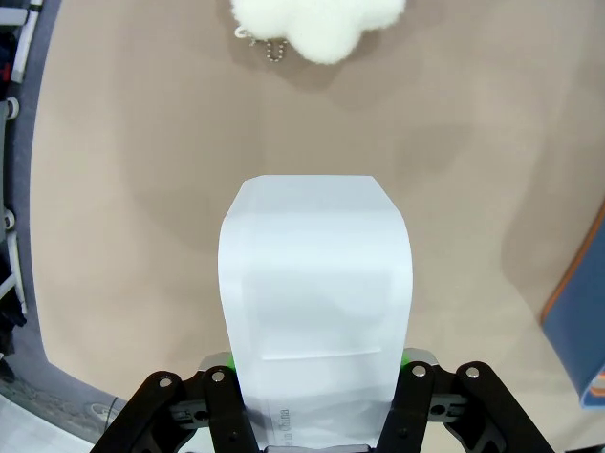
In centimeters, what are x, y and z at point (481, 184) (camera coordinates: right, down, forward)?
(12.7, -3.1, 22.3)

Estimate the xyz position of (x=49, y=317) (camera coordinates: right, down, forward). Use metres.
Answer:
(-0.241, 0.082, 0.257)

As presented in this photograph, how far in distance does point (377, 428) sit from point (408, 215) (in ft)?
0.52

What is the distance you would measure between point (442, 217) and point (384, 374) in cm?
16.7

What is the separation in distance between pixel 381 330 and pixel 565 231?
0.26 metres

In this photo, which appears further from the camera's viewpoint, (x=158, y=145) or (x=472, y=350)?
(x=472, y=350)

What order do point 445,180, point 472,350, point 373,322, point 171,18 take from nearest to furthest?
1. point 373,322
2. point 171,18
3. point 445,180
4. point 472,350

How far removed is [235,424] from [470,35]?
0.779ft

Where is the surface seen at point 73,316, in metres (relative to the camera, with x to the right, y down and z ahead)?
(-0.209, 0.079, 0.257)

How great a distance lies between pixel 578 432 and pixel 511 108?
0.64 m

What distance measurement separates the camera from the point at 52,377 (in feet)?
4.28

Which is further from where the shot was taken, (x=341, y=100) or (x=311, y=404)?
(x=341, y=100)

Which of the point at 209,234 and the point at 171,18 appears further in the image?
the point at 209,234

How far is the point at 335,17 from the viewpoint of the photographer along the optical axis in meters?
0.15

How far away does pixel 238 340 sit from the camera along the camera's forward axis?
8.7cm

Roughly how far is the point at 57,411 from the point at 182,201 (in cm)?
211.4

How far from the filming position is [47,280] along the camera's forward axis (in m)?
0.24

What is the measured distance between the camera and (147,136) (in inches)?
7.84

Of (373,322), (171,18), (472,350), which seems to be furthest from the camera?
(472,350)

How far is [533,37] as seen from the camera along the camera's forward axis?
0.579 ft

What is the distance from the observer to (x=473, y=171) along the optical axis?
0.22 m

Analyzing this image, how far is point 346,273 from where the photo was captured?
8.1cm

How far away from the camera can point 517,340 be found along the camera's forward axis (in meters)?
0.29
